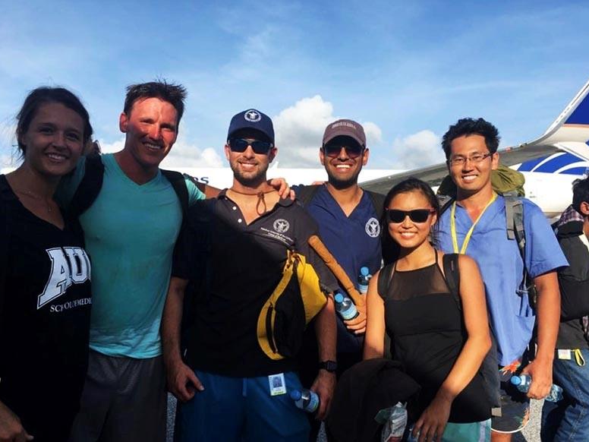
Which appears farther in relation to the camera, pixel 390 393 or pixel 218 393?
pixel 218 393

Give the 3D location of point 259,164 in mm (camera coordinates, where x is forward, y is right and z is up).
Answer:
(2744, -231, 371)

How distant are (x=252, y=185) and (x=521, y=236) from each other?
1.75m

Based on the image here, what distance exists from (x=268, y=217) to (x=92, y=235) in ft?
3.36

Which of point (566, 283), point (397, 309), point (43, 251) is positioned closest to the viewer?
point (43, 251)

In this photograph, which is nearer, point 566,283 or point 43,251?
point 43,251

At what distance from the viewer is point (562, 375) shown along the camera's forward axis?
124 inches

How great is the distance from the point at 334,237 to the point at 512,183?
130 centimetres

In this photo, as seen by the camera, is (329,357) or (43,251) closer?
(43,251)

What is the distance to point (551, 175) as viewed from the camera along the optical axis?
19.9 m

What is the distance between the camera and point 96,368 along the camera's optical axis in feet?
7.89

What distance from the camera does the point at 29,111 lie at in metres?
2.22

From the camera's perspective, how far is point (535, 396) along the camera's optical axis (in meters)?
2.66

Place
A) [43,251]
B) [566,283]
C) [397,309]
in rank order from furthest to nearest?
[566,283]
[397,309]
[43,251]

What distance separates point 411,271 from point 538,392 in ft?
3.86

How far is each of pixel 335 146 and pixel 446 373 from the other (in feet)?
5.39

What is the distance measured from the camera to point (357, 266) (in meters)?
2.82

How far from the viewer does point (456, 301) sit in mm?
2280

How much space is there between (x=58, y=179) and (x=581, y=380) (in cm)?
371

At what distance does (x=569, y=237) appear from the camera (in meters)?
3.14

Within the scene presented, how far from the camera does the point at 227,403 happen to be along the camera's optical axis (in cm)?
239

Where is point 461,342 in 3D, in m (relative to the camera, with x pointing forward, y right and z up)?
(2.28, 0.91, -0.66)

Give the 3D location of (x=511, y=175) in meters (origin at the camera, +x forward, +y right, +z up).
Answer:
(2.97, 1.54, 0.32)
